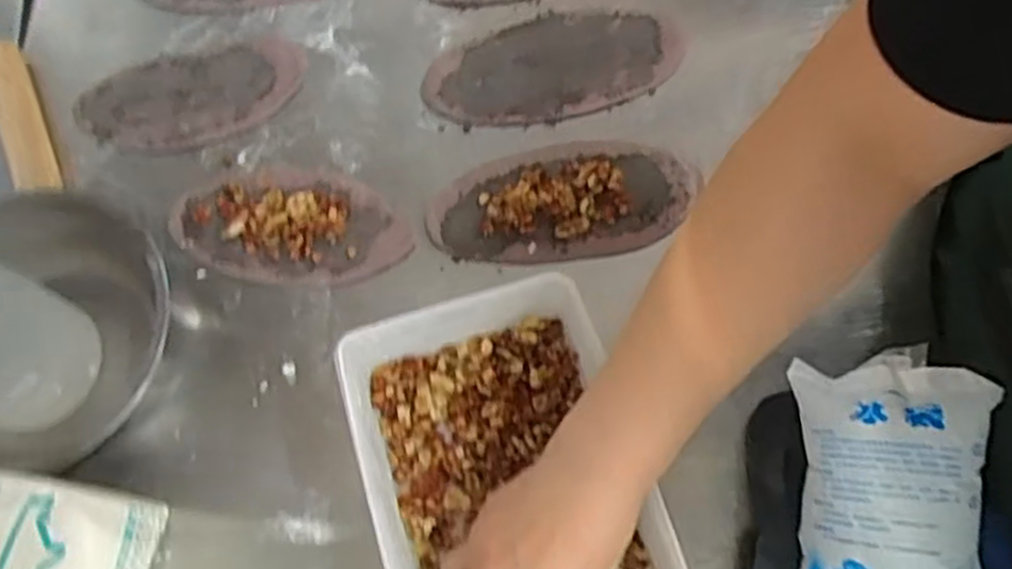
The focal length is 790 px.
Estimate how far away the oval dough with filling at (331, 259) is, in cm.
55.9
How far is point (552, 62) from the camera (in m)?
0.591
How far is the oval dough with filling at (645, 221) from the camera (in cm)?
55.3
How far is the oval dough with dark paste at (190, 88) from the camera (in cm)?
60.3
